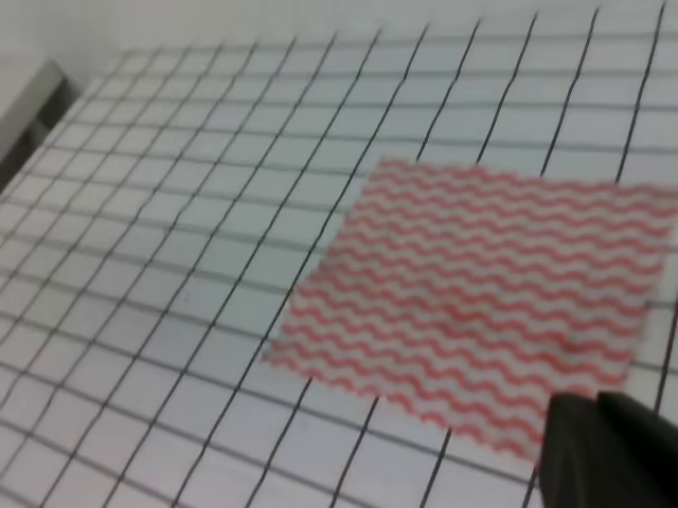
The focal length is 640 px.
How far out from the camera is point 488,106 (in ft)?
1.597

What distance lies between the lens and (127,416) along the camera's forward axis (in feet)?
1.437

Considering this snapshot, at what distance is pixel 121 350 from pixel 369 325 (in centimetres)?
18.9

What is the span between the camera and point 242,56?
25.70 inches

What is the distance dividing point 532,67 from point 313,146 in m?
0.180

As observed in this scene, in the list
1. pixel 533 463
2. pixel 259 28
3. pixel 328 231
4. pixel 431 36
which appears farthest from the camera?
pixel 259 28

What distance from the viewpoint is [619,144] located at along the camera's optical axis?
1.400 ft

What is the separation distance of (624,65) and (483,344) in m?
0.243

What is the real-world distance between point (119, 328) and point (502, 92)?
13.37 inches

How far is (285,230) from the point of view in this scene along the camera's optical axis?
1.586ft

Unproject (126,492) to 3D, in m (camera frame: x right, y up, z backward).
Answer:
(-0.125, -0.137, -0.404)

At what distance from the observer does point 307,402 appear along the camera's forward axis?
395mm

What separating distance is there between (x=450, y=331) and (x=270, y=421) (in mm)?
123

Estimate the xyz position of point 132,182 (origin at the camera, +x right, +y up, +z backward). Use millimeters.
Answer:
(-177, 82, -588)

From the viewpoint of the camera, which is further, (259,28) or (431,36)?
(259,28)

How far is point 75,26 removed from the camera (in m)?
0.826

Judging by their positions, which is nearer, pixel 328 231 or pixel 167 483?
pixel 167 483

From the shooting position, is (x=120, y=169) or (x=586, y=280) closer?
(x=586, y=280)

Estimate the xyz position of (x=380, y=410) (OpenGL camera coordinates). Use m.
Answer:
(0.031, -0.080, -0.376)

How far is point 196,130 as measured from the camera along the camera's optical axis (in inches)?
23.89

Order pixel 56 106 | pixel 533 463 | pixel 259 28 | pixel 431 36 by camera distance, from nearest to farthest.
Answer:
1. pixel 533 463
2. pixel 431 36
3. pixel 259 28
4. pixel 56 106

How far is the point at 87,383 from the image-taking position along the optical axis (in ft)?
1.530

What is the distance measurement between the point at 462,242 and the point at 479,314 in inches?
2.14
